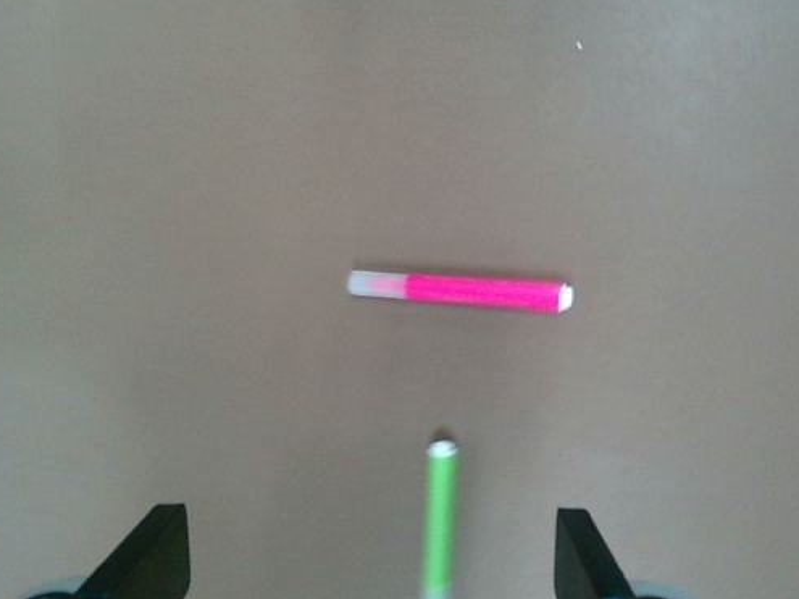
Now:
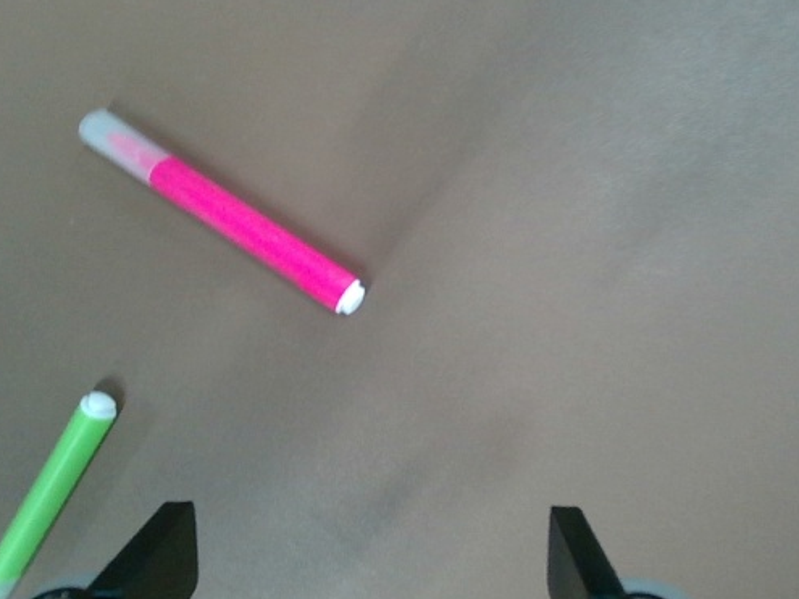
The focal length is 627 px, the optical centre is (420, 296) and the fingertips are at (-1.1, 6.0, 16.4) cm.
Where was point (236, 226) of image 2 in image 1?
[471, 293]
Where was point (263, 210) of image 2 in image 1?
[480, 275]
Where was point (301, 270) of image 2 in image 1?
[523, 298]
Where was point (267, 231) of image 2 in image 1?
[489, 286]
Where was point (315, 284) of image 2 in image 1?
[537, 302]
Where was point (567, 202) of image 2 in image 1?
[669, 161]
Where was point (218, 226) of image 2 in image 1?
[459, 300]
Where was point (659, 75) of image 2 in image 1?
[683, 49]
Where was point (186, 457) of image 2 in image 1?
[513, 455]
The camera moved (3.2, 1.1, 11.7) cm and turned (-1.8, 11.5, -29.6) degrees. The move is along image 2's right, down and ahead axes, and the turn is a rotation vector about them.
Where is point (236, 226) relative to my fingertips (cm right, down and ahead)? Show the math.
Match in image 1: (471, 293)
Lens distortion: small
Corrected for the turn = (471, 293) rotated by (1.8, -11.5, 29.6) degrees = (350, 268)
Parallax in x = 350 − 236 = 114 px
Pixels from centre = 350 − 420 = -70 px
Depth = (focal length × move right − pixels from centre × move ahead) / parallax = (627 × 3.2 − (-70) × 11.7) / 114 = (2006.4 − (-819)) / 114 = 2825.4 / 114 = 24.8 cm
Right of the camera = (x − centre x) × depth / focal length = (236 − 420) × 24.8 / 627 = -7.3 cm
Down from the camera = (y − centre y) × depth / focal length = (226 − 296) × 24.8 / 627 = -2.8 cm
Offset = (right, down, depth) − fingertips = (-7.3, -2.8, 24.8) − (-1.1, 6.0, 16.4) = (-6.2, -8.8, 8.4) cm
Between the fingers? no
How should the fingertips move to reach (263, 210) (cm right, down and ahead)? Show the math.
Match in image 1: (480, 275)
Lens distortion: small
Corrected for the turn = (480, 275) rotated by (1.8, -11.5, 29.6) degrees = (367, 257)
Parallax in x = 367 − 263 = 104 px
Pixels from centre = 367 − 420 = -53 px
Depth = (focal length × move right − pixels from centre × move ahead) / parallax = (627 × 3.2 − (-53) × 11.7) / 104 = (2006.4 − (-620.1)) / 104 = 2626.5 / 104 = 25.3 cm
Right of the camera = (x − centre x) × depth / focal length = (263 − 420) × 25.3 / 627 = -6.3 cm
Down from the camera = (y − centre y) × depth / focal length = (210 − 296) × 25.3 / 627 = -3.5 cm
Offset = (right, down, depth) − fingertips = (-6.3, -3.5, 25.3) − (-1.1, 6.0, 16.4) = (-5.2, -9.5, 8.9) cm
Between the fingers? no
